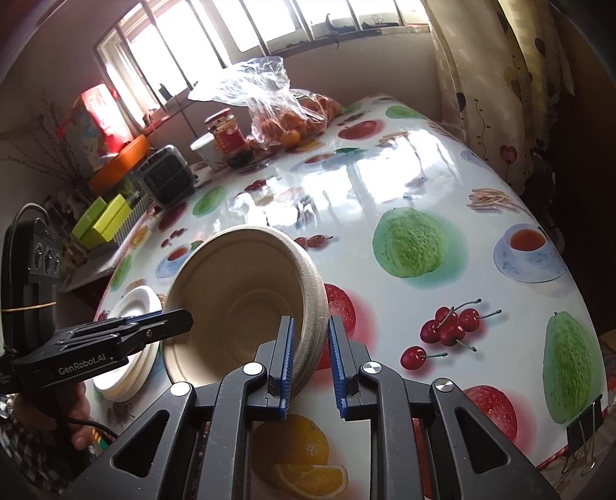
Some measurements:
<question>Next: the point at [128, 294] or the point at [206, 304], which is closer to the camera?</question>
<answer>point at [206, 304]</answer>
<question>Could you estimate how far the point at [462, 102] is from the camera (m)? Just the number.</question>
<answer>0.331</answer>
<question>Straight-line distance, the point at [459, 367] to the point at [435, 364] (m)? Just the number.</question>
<answer>0.019</answer>
